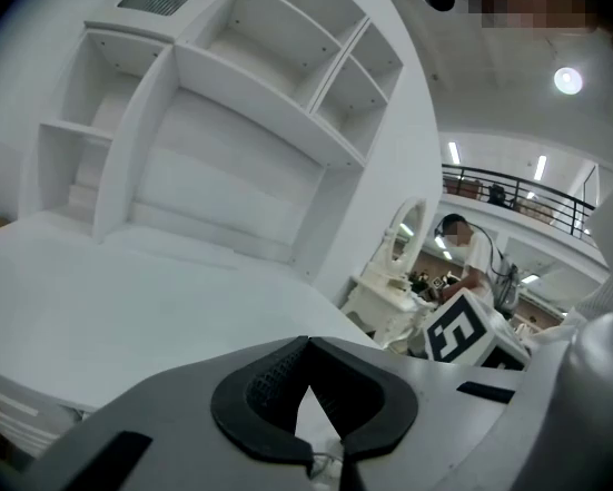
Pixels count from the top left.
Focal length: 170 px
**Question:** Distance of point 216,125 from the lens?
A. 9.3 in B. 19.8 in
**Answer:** B. 19.8 in

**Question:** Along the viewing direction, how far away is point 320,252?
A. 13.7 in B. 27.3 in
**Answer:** B. 27.3 in

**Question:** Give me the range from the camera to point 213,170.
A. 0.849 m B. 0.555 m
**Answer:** B. 0.555 m

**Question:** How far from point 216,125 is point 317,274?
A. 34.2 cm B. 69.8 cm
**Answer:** B. 69.8 cm

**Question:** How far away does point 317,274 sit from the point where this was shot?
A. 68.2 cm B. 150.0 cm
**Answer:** A. 68.2 cm

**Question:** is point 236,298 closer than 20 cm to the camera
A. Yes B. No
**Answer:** B. No

